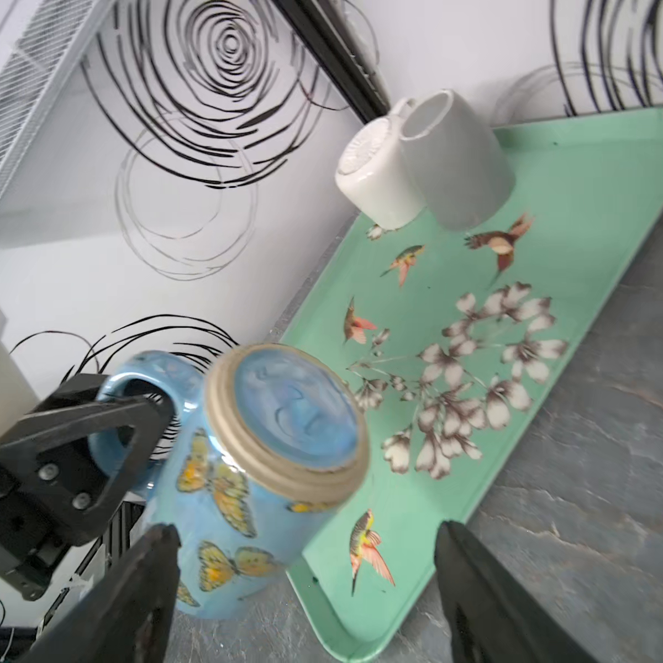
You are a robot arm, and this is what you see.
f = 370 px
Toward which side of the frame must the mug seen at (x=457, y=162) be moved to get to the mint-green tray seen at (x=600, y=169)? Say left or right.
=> right
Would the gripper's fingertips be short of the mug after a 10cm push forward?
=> yes
